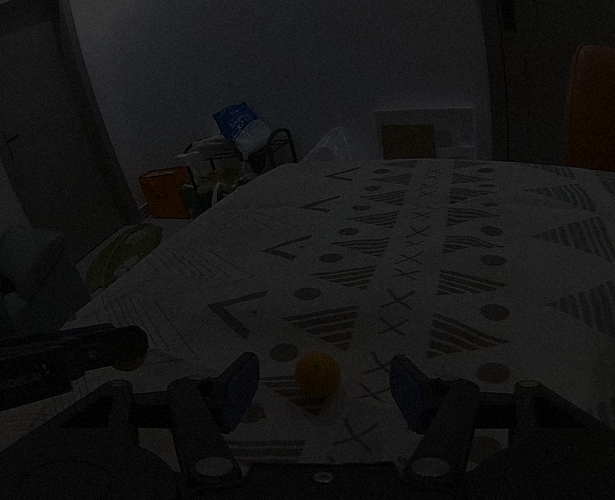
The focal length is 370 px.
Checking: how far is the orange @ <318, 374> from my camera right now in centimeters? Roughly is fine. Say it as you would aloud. eighteen centimetres
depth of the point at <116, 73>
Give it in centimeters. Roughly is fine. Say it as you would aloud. two hundred twenty-one centimetres
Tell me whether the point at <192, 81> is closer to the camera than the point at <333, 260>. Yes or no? no
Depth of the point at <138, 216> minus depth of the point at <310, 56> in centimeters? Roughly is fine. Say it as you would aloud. one hundred five centimetres
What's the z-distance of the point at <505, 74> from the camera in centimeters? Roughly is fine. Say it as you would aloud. one hundred twenty-six centimetres
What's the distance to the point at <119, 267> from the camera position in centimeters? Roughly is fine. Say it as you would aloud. two hundred thirteen centimetres
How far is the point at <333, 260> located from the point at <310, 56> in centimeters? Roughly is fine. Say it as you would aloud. one hundred sixty-three centimetres
